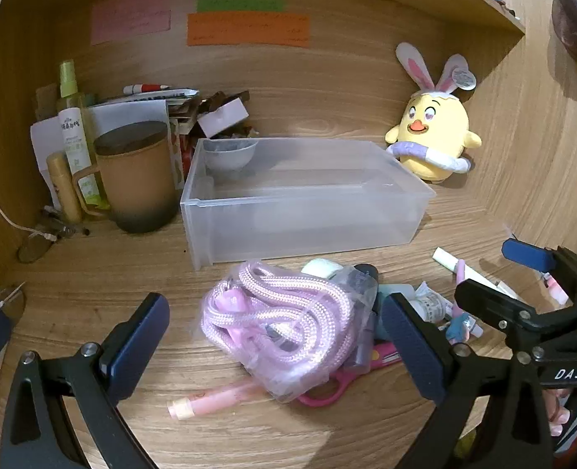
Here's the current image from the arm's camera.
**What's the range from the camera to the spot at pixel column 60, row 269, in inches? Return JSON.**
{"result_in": 8.3}

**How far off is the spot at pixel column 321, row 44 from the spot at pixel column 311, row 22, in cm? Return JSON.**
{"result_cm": 4.8}

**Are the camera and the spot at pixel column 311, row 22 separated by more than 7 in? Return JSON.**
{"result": true}

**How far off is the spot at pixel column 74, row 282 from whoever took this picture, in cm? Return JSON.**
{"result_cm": 20.2}

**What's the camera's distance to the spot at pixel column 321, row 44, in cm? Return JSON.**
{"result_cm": 36.2}

